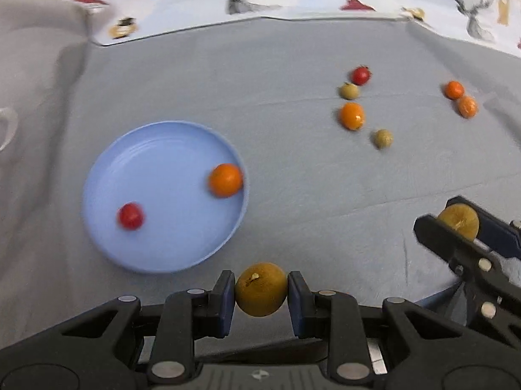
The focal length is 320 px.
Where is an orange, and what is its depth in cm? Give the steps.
Pixel: (225, 181)
Endpoints: (208, 180), (242, 180)
Apparent size = 242 - 208 = 34 px
Real size ≈ 3.8 cm
Depth = focal length × real size / apparent size = 320 × 3.8 / 34 = 35.8 cm
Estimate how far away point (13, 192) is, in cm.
25.7
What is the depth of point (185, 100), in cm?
43.0
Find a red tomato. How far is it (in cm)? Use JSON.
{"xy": [131, 218], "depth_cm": 32.5}
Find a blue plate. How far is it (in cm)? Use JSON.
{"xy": [157, 166], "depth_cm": 37.2}
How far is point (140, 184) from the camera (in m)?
0.36
